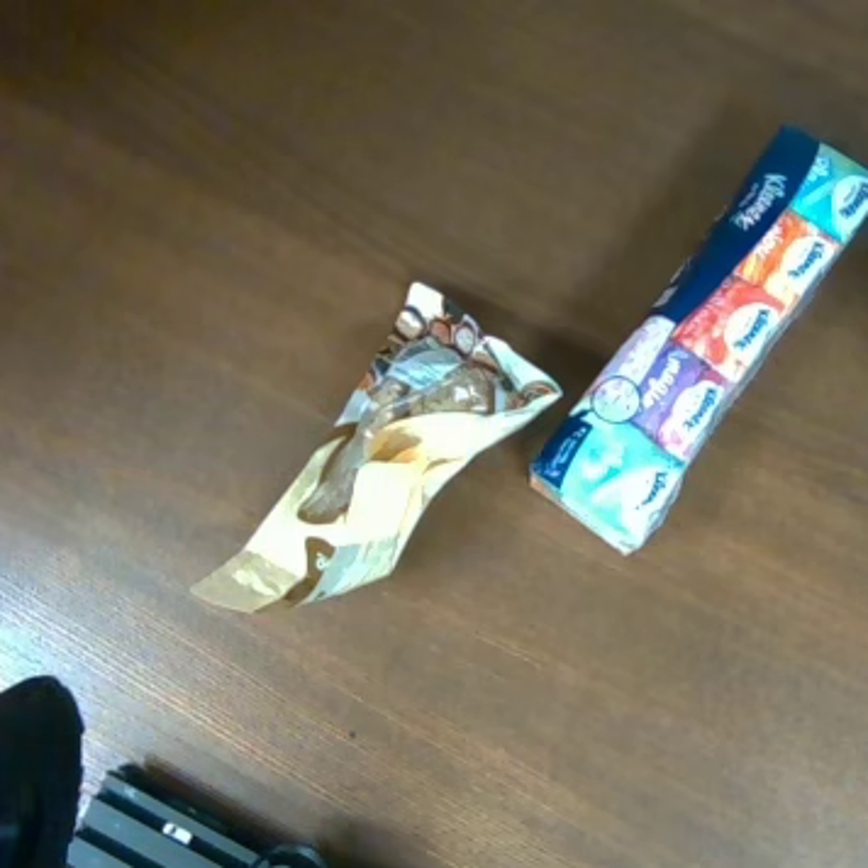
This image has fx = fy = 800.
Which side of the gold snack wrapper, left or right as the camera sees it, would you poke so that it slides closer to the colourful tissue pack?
left
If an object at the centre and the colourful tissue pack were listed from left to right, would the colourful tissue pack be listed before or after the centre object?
after
